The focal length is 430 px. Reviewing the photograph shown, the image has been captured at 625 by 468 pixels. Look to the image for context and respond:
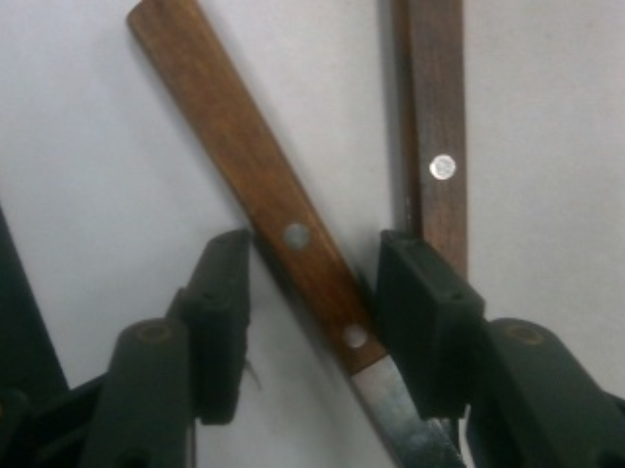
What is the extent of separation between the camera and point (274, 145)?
10.0 centimetres

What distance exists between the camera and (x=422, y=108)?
10.1cm

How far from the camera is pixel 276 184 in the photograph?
101mm

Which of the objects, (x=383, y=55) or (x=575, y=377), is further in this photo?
(x=383, y=55)

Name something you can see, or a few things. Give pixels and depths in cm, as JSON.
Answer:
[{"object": "slanted riveted handle", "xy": [254, 166], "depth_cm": 10.0}]

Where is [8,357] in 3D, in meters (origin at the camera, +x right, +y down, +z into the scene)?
(-0.078, 0.032, 0.102)

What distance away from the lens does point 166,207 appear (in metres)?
0.10

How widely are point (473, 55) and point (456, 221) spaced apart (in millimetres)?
43

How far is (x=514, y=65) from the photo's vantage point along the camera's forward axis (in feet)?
0.37

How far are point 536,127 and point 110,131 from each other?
0.11m

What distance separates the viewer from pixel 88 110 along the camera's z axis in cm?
9.8

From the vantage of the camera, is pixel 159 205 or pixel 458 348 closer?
pixel 458 348

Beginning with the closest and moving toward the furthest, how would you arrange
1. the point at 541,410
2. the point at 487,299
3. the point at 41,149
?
the point at 541,410 → the point at 41,149 → the point at 487,299

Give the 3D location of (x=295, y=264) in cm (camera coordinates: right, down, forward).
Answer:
(-0.4, 0.7, 10.5)

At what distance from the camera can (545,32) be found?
4.43 inches

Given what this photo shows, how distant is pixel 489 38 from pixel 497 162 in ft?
0.10

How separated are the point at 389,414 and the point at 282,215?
0.175ft

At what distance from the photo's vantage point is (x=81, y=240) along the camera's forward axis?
0.10 meters
